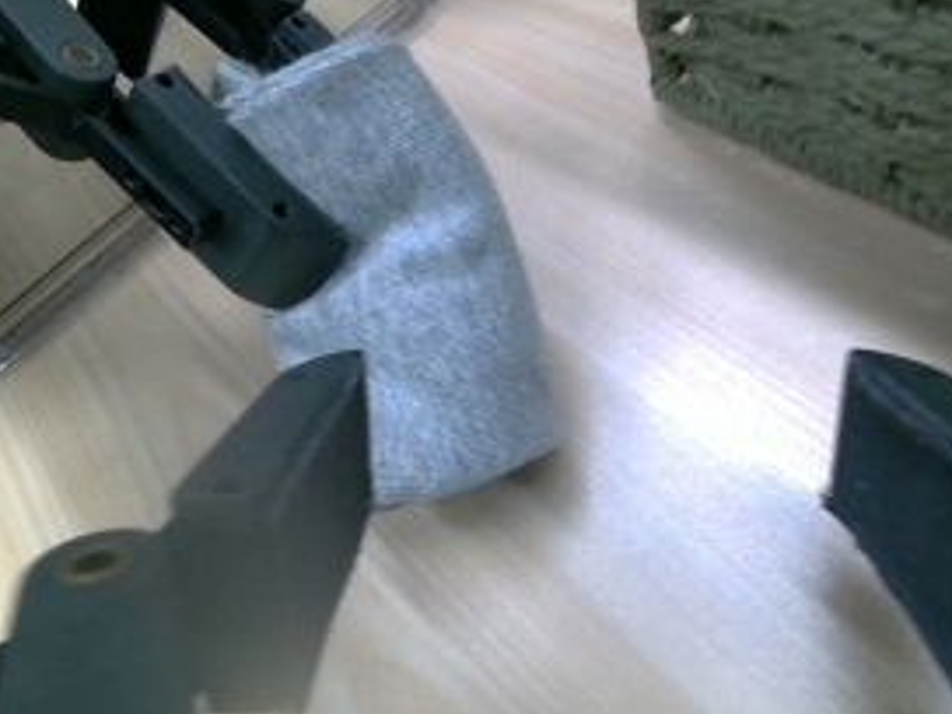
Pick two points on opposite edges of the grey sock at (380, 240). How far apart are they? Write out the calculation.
True span ≈ 7.3 cm
Edge pixels: (326, 50), (452, 491)
Span in pixels = √((452 - 326)² + (491 - 50)²) = 459 px
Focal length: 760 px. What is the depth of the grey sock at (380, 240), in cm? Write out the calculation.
Depth = focal length × true span / span in pixels = 760 × 7.3 / 459 = 12.1 cm
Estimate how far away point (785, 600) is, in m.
0.117
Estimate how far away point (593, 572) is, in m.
0.129
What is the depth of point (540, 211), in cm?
17.6
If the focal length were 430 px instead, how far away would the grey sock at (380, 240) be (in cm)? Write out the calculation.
Depth = focal length × true span / span in pixels = 430 × 7.3 / 459 = 6.8 cm
